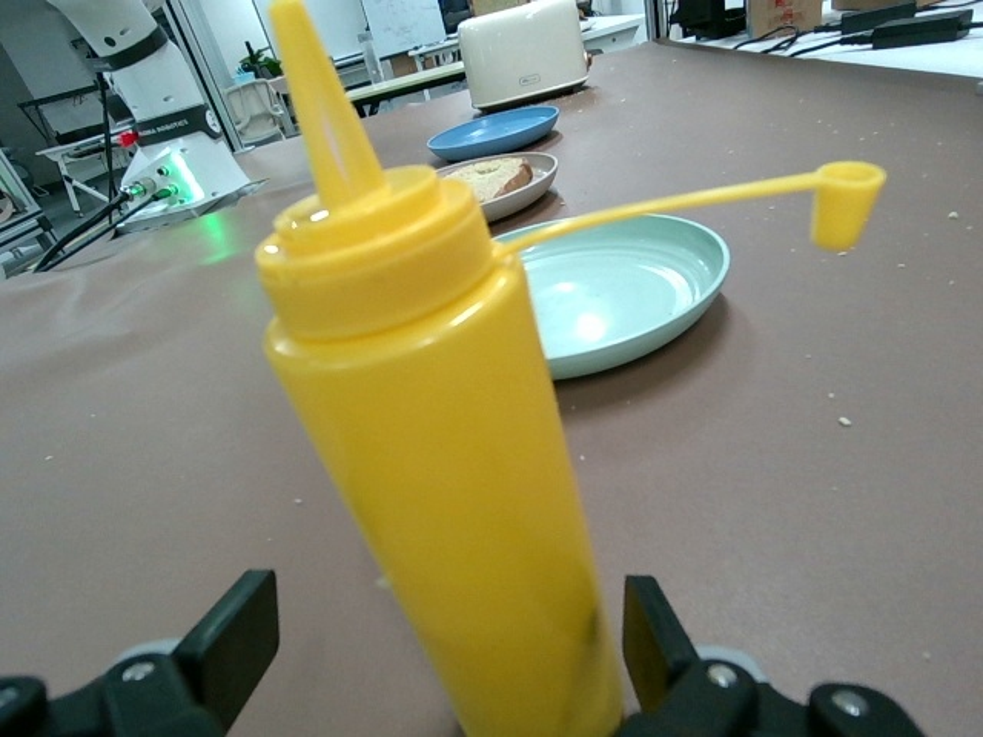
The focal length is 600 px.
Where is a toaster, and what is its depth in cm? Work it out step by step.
Pixel: (522, 49)
Endpoints: (464, 68), (581, 37)
Size in pixels = sqrt((581 - 464)**2 + (68 - 37)**2) = 121 px
Physical size ~ 22.8 cm
Depth = focal length * physical size / size in pixels = 600 * 22.8 / 121 = 113.1 cm
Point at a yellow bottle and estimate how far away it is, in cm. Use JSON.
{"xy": [446, 507], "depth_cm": 10.3}
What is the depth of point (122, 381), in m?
0.45
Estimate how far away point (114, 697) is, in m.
0.10
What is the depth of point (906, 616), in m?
0.17
